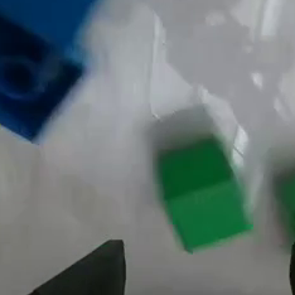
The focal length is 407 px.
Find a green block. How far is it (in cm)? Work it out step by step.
Position in the image: (202, 208)
Opposite edges: (180, 141), (220, 241)
Size in the image = sqrt((220 - 180)**2 + (241 - 141)**2) = 108 px
Actual size ~ 4.4 cm
Depth = focal length * actual size / size in the image = 407 * 4.4 / 108 = 16.6 cm
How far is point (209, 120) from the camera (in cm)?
16.3
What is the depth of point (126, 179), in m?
0.175
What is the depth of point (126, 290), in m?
0.220
